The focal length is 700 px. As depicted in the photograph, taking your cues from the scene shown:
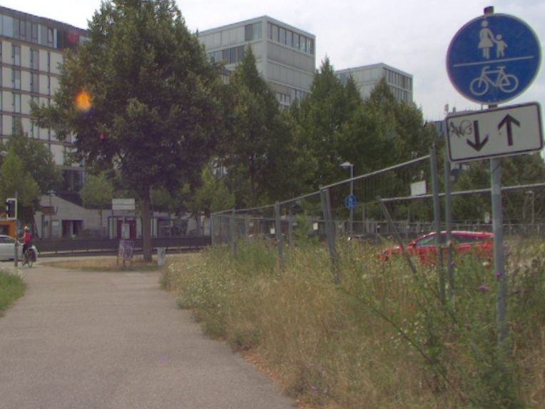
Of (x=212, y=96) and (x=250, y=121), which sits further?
(x=250, y=121)

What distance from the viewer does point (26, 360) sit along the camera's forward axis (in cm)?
775

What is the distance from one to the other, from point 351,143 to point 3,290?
35110 millimetres

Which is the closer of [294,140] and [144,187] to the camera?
[144,187]

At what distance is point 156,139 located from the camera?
30913mm

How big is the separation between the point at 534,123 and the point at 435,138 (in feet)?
183

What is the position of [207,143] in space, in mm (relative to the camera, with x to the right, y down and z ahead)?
(-2848, -2559, 30730)

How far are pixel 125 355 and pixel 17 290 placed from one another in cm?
909

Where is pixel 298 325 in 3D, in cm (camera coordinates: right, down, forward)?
(25, 119, 737)

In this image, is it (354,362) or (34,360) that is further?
(34,360)

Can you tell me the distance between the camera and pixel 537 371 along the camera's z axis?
4.63m

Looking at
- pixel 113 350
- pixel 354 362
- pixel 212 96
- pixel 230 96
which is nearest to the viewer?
pixel 354 362

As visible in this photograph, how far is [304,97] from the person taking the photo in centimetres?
5307

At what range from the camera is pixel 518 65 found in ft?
17.6

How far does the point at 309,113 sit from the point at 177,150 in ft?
74.3

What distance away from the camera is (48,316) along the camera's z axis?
12.1 m

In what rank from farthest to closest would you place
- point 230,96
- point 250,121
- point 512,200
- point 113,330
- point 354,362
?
1. point 512,200
2. point 250,121
3. point 230,96
4. point 113,330
5. point 354,362

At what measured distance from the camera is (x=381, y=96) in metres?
60.4

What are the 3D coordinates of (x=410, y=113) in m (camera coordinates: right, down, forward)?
(10.39, -6.81, 58.71)

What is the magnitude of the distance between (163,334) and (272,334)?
2702mm

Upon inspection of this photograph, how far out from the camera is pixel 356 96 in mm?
52040

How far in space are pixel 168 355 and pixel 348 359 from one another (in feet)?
9.32

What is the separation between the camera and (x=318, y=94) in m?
52.0
